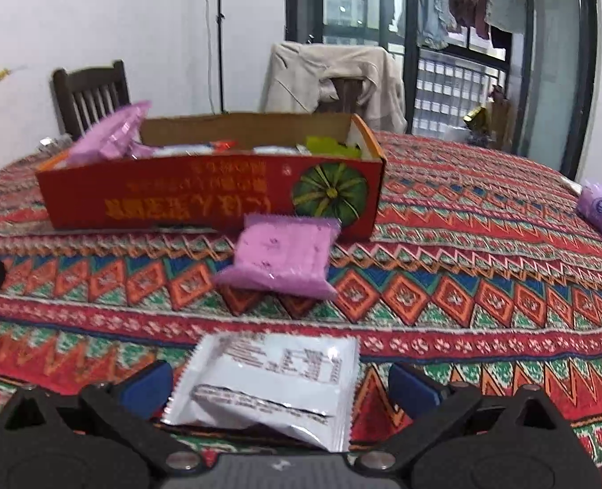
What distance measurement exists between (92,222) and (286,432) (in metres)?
0.276

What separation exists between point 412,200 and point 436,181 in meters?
0.096

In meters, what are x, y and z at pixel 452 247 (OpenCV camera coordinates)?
(0.138, 0.000, 0.279)

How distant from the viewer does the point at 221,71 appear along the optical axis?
1.608 m

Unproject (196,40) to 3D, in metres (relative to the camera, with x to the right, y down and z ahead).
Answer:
(-0.584, -1.222, 1.618)

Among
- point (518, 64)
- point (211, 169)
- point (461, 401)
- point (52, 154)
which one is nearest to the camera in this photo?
point (461, 401)

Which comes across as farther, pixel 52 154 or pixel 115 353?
pixel 52 154

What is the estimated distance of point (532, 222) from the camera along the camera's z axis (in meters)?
0.350

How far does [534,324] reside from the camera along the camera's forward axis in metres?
0.195

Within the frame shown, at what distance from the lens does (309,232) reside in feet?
0.798

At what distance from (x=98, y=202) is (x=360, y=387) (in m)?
0.272

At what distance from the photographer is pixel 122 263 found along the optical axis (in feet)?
0.782

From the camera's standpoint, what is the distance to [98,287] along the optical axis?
0.211m

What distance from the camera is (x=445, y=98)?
3422mm

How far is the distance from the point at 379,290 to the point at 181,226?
179 mm

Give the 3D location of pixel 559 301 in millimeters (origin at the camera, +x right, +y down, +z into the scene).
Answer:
(222, 40, 218)

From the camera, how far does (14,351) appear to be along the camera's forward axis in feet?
0.490

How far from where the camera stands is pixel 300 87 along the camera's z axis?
114.9 cm

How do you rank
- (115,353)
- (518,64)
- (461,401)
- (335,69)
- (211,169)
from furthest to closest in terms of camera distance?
(518,64), (335,69), (211,169), (115,353), (461,401)

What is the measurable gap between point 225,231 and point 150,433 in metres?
0.230

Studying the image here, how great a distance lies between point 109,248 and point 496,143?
4.089 metres

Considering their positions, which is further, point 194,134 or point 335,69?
point 335,69

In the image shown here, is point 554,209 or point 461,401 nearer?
point 461,401
